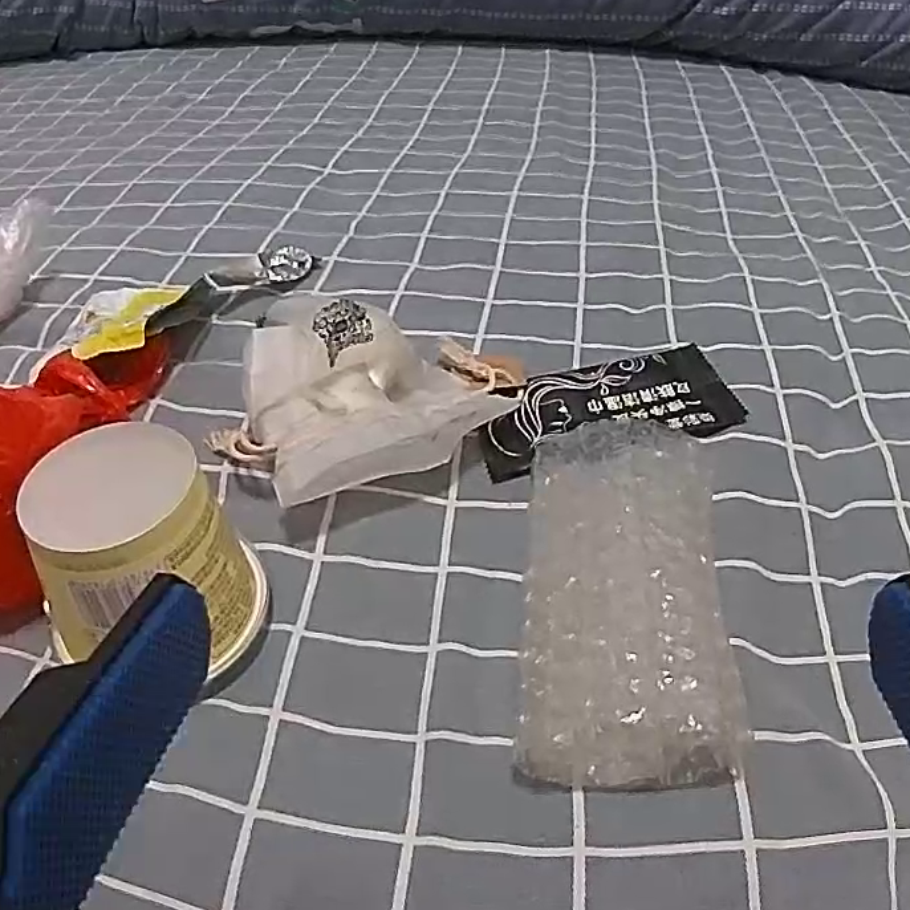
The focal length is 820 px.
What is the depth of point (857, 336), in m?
0.435
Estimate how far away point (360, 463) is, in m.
0.303
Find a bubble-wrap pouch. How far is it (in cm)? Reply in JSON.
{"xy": [620, 609], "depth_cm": 28.3}
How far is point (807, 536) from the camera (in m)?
0.315
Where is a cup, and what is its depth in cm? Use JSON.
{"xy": [141, 544], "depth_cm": 21.7}
